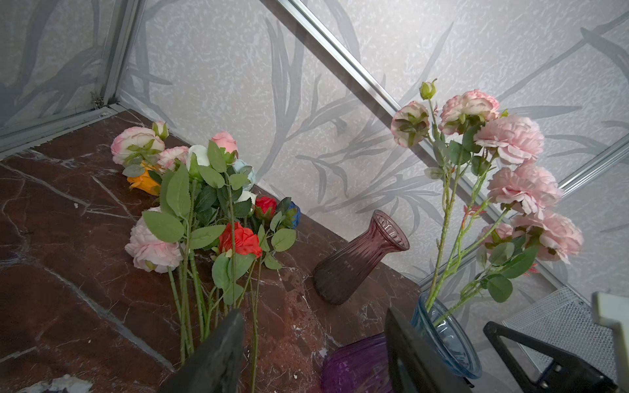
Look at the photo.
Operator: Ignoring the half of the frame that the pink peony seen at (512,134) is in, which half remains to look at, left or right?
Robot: Left
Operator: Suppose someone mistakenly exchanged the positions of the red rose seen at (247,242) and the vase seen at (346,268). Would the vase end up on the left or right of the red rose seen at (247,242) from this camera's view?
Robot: Left
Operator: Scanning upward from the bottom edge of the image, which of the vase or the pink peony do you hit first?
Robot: The vase
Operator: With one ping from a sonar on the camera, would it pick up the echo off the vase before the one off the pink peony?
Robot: No
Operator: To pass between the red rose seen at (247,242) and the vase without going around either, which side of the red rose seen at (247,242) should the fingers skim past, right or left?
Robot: Right
